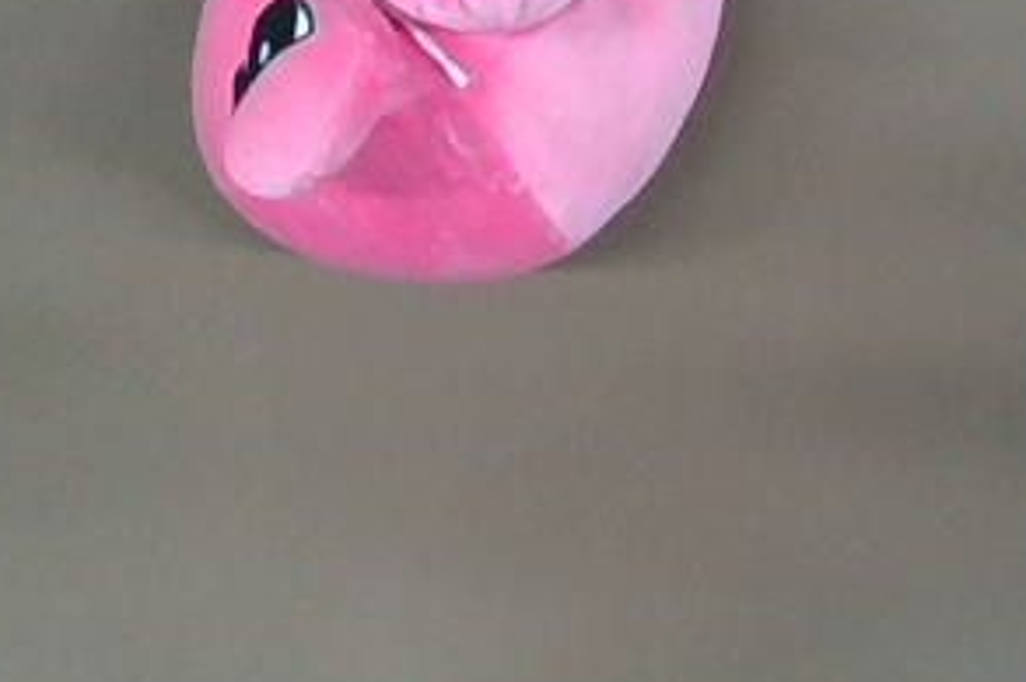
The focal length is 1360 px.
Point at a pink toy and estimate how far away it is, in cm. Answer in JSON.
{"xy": [456, 29], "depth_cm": 37.3}
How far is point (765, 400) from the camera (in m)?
0.580
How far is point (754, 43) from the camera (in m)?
0.528
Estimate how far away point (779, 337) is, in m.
0.570
